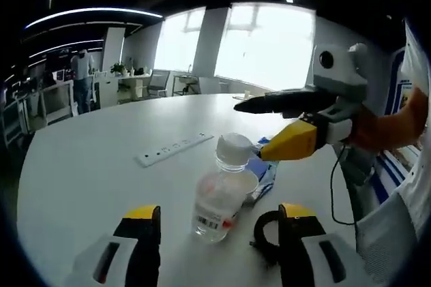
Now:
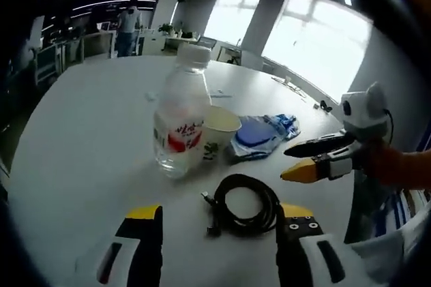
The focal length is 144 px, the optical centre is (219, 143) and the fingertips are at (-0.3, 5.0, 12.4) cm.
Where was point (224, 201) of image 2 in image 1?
[264, 235]
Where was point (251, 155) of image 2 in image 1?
[262, 192]
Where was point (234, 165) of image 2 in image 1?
[254, 208]
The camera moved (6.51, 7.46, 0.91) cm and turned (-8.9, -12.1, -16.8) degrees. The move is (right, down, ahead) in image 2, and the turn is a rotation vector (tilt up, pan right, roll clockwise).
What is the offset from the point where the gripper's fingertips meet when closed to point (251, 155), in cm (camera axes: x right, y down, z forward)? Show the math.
In image 1: (262, 192)
Lens distortion: too large to triangulate
Estimated depth ≈ 28.7 cm
Right of the camera ≈ 6.6 cm
Down from the camera ≈ 2.4 cm
From the fingertips = (right, down, depth) − fingertips = (6.6, 2.4, 28.7) − (-0.3, 5.0, 12.4) = (6.9, -2.6, 16.3) cm
Between the fingers? no
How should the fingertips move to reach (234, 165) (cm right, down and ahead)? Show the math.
In image 1: (254, 208)
Lens distortion: small
Corrected for the turn = (254, 208) rotated by (8.9, 12.1, 16.8) degrees = (267, 197)
Parallax in x = 267 − 234 = 33 px
Pixels from centre = 267 − 219 = 48 px
Depth = (focal length × move right − pixels from centre × move ahead) ÷ parallax = (144 × 6.51 − 48 × 0.91) ÷ 33 = (937.44 − 43.68) ÷ 33 = 893.76 ÷ 33 = 27.1 cm
Right of the camera = (x − centre x) × depth ÷ focal length = (234 − 219) × 27.1 ÷ 144 = 2.8 cm
Down from the camera = (y − centre y) × depth ÷ focal length = (165 − 143) × 27.1 ÷ 144 = 4.1 cm
From the fingertips = (right, down, depth) − fingertips = (2.8, 4.1, 27.1) − (-0.3, 5.0, 12.4) = (3.1, -0.9, 14.7) cm
Between the fingers? no
